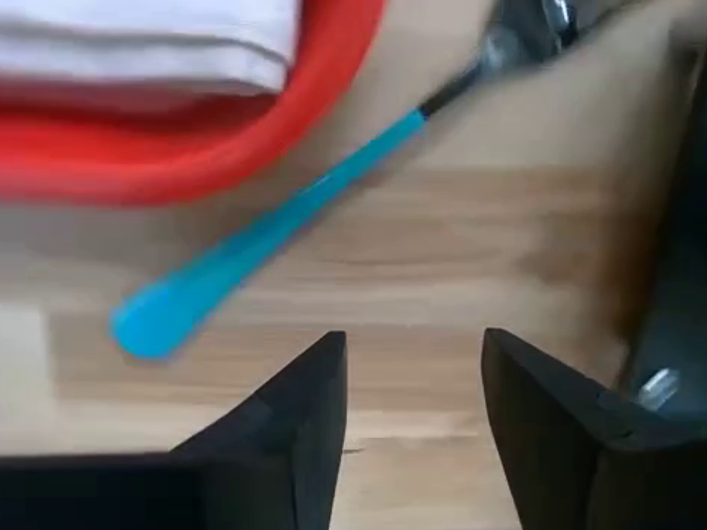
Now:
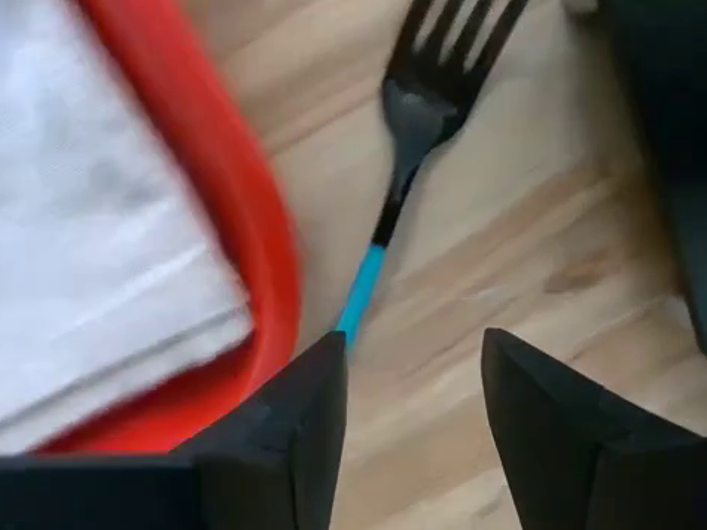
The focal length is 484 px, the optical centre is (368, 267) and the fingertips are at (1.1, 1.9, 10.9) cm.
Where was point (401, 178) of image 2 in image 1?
[472, 72]
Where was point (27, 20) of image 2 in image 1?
out of view
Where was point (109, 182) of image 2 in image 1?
out of view
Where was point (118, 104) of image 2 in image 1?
out of view
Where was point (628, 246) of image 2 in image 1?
[606, 268]
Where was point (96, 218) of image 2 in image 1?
out of view
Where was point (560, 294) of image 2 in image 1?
[526, 274]
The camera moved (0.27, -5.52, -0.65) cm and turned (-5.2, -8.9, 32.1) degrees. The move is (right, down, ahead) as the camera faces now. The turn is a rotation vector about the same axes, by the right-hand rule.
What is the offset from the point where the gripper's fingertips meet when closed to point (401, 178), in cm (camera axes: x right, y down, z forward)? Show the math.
Match in image 1: (472, 72)
Lens distortion: small
With the camera's turn undone = (472, 72) rotated by (5.2, 8.9, -32.1) degrees = (413, -35)
Parallax in y = -35 - 178 = -213 px
Pixels from centre = -35 - 267 = -302 px
Depth = (focal length × move down - pixels from centre × move ahead) / parallax = (484 × (-5.52) - (-302) × (-0.65)) / (-213) = (-2671.68 - 196.3) / (-213) = -2867.98 / (-213) = 13.5 cm
Right of the camera = (x - centre x) × depth / focal length = (401 - 368) × 13.5 / 484 = 0.9 cm
Down from the camera = (y - centre y) × depth / focal length = (178 - 267) × 13.5 / 484 = -2.5 cm
Offset = (right, down, depth) - fingertips = (0.9, -2.5, 13.5) - (1.1, 1.9, 10.9) = (-0.2, -4.4, 2.6) cm
Is that point where the fingertips would close? no
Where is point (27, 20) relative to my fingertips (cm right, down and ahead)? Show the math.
Match in image 1: out of view, so can't triangulate
Estimated depth ≈ 10.2 cm
Right of the camera = (x - centre x) × depth / focal length = (27 - 368) × 10.2 / 484 = -7.2 cm
Down from the camera = (y - centre y) × depth / focal length = (20 - 267) × 10.2 / 484 = -5.2 cm
Offset = (right, down, depth) - fingertips = (-7.2, -5.2, 10.2) - (1.1, 1.9, 10.9) = (-8.3, -7.1, -0.7) cm
Is that point where the fingertips would close? no
